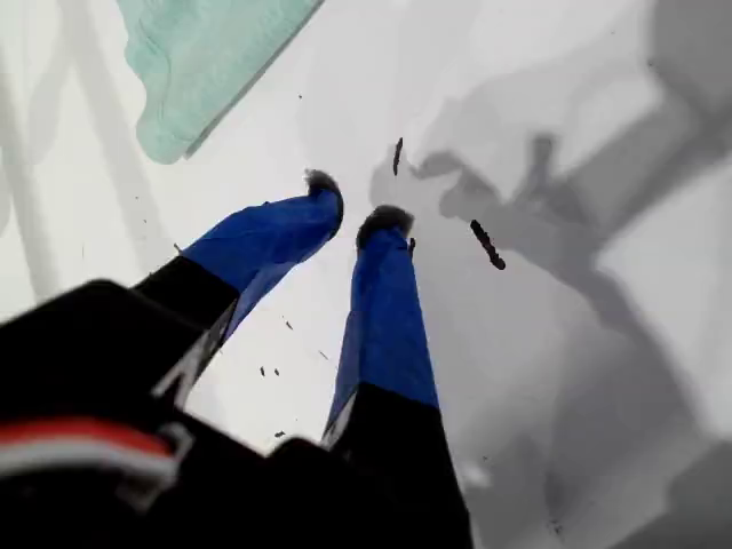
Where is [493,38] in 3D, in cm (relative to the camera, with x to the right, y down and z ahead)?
(3.7, -6.7, 16.1)

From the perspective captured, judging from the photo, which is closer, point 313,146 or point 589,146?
point 589,146

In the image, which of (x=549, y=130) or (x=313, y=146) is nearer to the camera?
(x=549, y=130)

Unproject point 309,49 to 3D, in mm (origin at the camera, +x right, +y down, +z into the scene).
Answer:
(-19, -83, 207)

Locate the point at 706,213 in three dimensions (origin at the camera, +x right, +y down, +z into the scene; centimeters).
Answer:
(8.2, -1.5, 13.4)

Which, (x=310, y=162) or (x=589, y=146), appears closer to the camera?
(x=589, y=146)

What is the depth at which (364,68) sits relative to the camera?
192mm

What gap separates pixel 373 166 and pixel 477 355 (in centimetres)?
7.4

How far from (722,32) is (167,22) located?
210mm

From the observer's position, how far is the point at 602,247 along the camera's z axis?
15.2 cm

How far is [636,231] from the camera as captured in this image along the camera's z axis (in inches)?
5.73

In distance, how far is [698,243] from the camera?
0.136 metres

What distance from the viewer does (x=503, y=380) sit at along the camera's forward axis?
6.99 inches

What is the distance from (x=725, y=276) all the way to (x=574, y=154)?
4.7cm

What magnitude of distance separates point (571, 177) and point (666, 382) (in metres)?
0.059

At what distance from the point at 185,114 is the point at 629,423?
204 mm

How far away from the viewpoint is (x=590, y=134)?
149mm

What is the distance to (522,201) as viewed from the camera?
0.164 metres

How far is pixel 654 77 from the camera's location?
13.7cm

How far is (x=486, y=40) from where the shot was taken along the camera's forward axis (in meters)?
0.163

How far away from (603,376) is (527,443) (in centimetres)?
3.4
